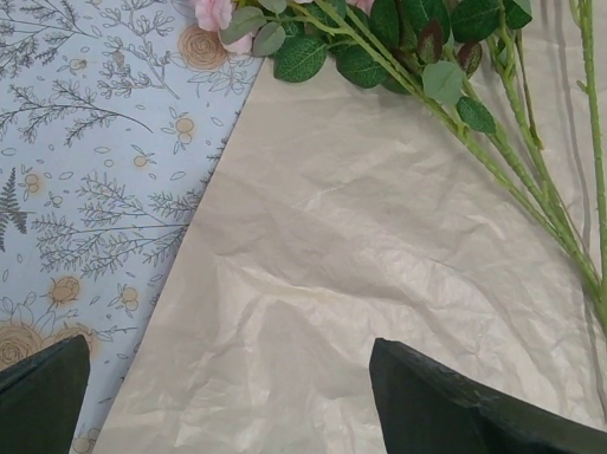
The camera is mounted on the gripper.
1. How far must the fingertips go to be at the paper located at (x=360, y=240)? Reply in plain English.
The straight-line distance between the gripper tips and the paper located at (x=360, y=240) is 238 millimeters.
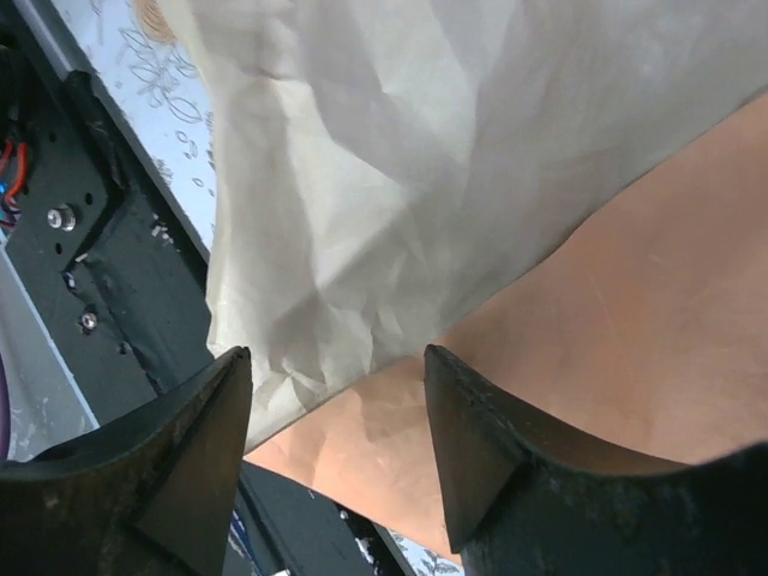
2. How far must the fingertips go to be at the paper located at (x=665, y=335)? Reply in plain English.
The straight-line distance between the gripper tips and the paper located at (x=665, y=335) is 90 millimeters.
